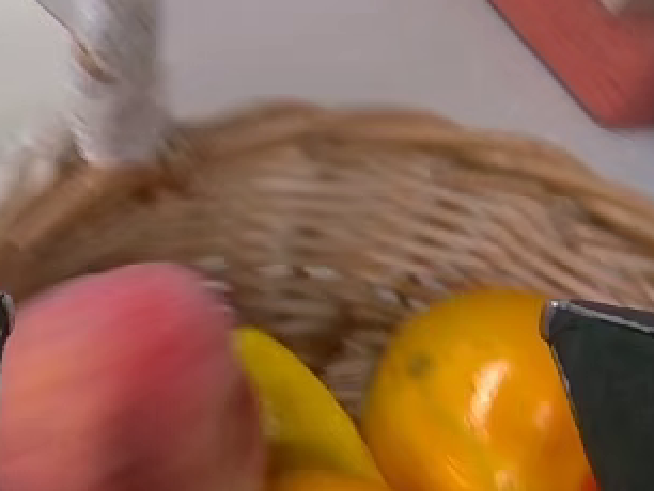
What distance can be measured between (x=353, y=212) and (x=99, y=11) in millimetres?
113

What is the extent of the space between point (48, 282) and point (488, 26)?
0.33 metres

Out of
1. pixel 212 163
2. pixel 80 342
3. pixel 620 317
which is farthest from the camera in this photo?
pixel 212 163

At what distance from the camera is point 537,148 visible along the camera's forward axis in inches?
9.44

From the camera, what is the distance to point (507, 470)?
0.19 metres

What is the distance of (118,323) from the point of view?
0.482ft

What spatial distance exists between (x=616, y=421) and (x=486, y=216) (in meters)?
0.16

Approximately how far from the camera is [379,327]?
0.833ft

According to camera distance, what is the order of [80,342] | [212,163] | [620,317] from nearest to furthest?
[620,317]
[80,342]
[212,163]

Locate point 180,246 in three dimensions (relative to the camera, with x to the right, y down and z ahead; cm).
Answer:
(-3.7, 0.0, 20.8)

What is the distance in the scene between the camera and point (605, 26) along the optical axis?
16.08 inches

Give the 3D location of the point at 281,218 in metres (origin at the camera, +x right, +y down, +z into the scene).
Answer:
(-0.013, -0.007, 0.227)

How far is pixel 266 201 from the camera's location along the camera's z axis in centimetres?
22.1

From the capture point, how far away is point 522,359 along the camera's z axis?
0.20m

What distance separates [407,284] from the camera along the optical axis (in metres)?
0.26

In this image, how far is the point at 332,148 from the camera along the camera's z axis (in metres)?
0.22

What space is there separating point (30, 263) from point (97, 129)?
31 mm

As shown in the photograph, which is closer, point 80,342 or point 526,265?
point 80,342

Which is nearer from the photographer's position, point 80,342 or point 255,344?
point 80,342

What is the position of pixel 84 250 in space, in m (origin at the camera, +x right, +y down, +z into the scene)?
(-0.053, 0.001, 0.181)

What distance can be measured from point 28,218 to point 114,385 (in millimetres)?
43

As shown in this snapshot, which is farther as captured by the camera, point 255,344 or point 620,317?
point 255,344
